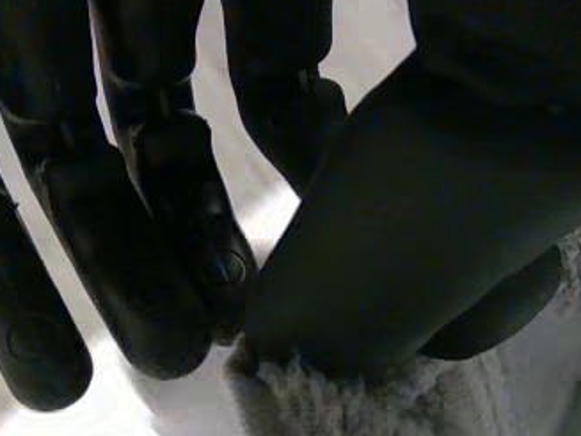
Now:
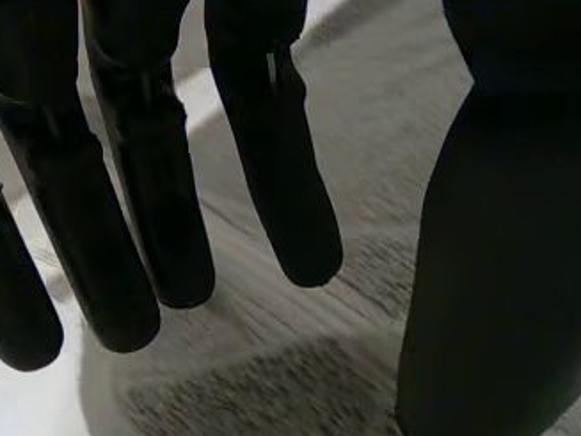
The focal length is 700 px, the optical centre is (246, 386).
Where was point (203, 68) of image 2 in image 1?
hidden
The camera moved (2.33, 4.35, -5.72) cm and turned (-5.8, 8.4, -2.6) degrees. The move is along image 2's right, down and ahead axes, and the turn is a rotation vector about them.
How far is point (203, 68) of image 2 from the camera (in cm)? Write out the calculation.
Match in image 1: hidden, so can't triangulate
Estimated depth ≈ 70.7 cm
